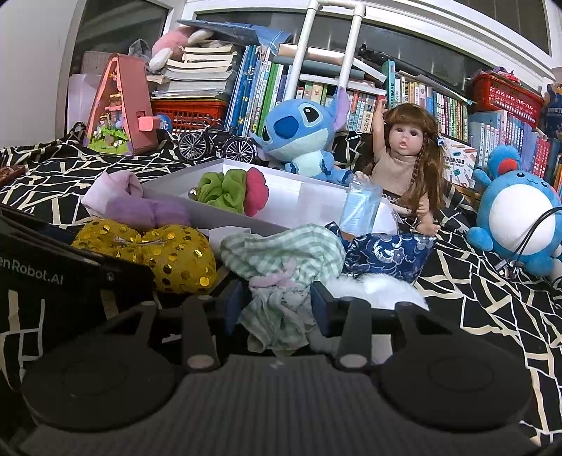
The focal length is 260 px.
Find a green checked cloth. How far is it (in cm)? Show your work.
Position in the image: (317, 250)
Edges: (226, 266), (344, 251)
Size in the image = sqrt((344 - 226)^2 + (266 - 251)^2) = 119 px
Actual size ≈ 7.2 cm
Depth = focal length * actual size / size in the image = 260 * 7.2 / 119 = 15.7 cm
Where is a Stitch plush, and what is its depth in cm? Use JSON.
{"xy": [297, 133], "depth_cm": 45.1}
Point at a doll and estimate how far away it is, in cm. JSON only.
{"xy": [406, 151], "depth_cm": 41.8}
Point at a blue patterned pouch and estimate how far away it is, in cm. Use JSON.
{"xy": [397, 255], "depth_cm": 17.5}
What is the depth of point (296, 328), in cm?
12.4
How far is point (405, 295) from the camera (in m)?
0.158
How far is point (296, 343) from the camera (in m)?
0.123
